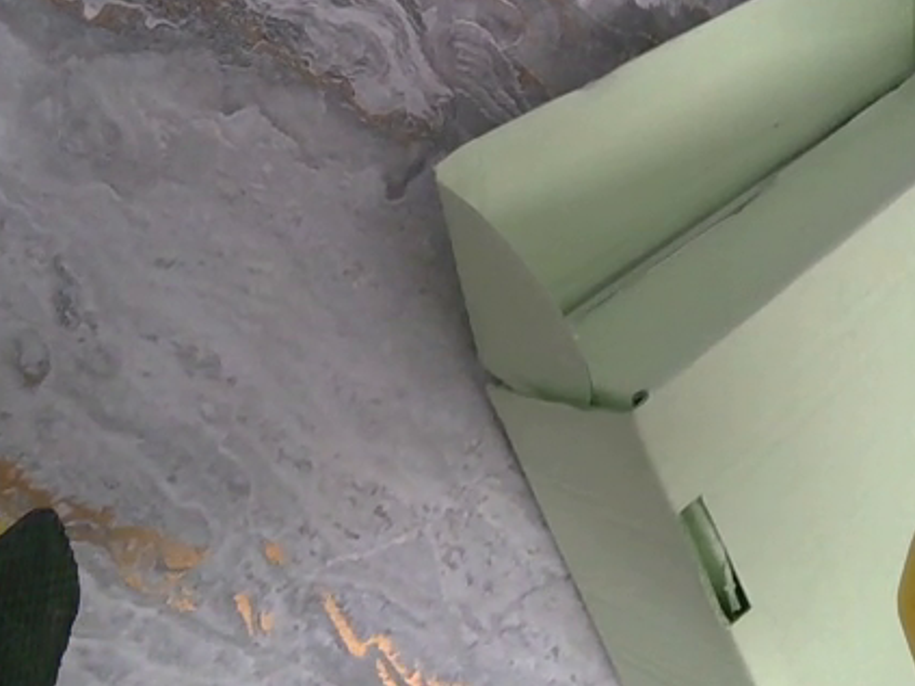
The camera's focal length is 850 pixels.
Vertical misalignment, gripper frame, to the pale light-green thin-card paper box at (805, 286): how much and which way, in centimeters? up: 0.8 cm
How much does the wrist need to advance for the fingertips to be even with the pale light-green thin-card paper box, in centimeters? 5.1 cm
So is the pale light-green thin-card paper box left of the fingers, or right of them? right
